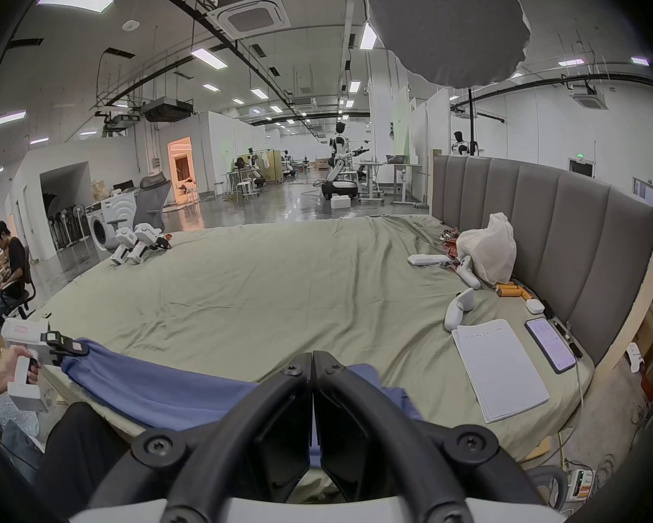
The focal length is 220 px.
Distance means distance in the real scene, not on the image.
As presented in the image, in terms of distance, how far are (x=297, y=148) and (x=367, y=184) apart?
348.1 centimetres

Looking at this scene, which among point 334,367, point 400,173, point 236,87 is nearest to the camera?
point 334,367

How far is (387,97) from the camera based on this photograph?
15.426ft

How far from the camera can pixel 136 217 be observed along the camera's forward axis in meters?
1.743

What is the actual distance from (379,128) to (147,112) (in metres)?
6.715

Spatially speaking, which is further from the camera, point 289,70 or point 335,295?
point 289,70

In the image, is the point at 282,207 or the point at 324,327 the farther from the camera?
the point at 282,207

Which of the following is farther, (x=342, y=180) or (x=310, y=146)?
(x=310, y=146)

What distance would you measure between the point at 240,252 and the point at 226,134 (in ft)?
23.573

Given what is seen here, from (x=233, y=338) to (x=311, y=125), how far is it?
7.443 m

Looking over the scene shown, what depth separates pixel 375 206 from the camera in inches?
144.08

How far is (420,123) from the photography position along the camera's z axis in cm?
306.4

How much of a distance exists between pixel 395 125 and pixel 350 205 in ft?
6.750

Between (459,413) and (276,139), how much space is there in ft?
25.532

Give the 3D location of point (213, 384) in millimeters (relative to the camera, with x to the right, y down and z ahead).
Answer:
(-192, 214, 309)

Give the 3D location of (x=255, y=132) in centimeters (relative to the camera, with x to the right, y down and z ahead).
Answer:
(-233.4, -432.5, 631.4)

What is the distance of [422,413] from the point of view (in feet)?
0.845

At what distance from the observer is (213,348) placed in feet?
1.290

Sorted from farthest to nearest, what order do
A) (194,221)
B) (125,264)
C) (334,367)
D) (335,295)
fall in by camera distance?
1. (194,221)
2. (125,264)
3. (335,295)
4. (334,367)

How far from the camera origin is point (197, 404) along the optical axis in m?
0.271

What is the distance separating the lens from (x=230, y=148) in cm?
621.0

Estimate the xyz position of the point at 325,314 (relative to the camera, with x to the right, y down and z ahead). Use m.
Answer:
(-0.001, 0.120, 0.489)

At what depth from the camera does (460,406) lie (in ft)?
0.834
